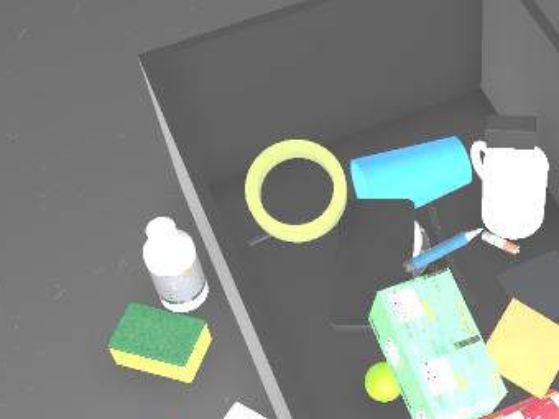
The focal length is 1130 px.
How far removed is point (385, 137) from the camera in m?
1.361

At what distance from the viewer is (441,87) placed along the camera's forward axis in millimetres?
1363

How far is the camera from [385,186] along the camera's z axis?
1.163 meters

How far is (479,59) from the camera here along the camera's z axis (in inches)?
53.10

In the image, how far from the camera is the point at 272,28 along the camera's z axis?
120.0cm

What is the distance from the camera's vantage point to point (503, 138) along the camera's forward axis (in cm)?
119.9

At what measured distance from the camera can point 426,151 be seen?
3.883 ft

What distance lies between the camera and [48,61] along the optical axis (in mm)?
1513

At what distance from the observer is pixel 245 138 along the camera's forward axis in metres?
1.312
